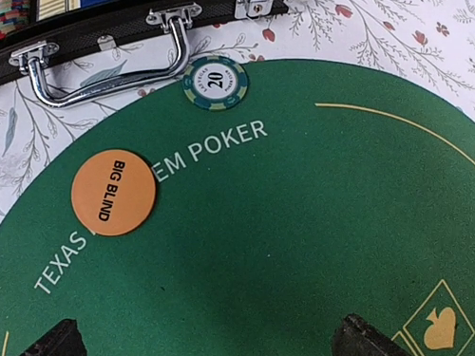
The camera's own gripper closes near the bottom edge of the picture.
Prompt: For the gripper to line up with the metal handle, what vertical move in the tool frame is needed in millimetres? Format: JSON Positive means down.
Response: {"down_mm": -56}

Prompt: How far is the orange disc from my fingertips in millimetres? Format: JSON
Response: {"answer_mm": 107}

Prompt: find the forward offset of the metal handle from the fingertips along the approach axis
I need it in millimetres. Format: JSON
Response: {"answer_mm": 132}

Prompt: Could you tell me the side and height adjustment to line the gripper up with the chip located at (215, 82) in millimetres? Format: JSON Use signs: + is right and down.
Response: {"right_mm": 6, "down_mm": -55}

